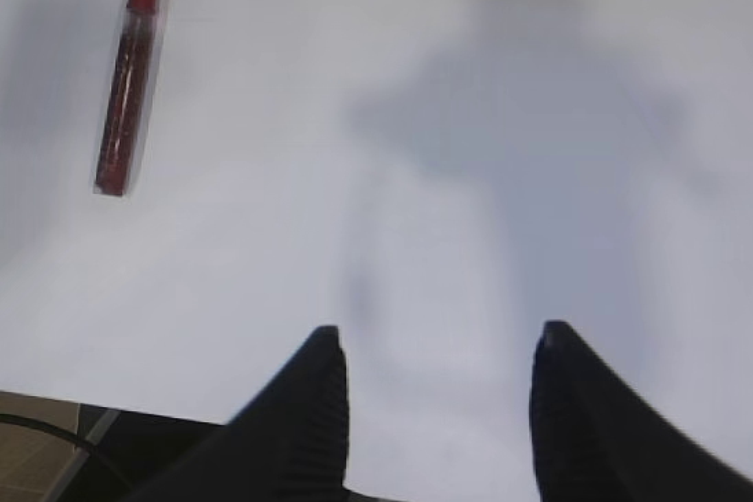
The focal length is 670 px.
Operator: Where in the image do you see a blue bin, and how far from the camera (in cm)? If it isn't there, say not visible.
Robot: not visible
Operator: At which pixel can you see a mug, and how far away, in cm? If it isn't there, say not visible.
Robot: not visible
Operator: Give a pixel on a red glue pen, and its distance along the optical axis in cm. If it isn't there, say not visible.
Robot: (128, 69), 35.3cm
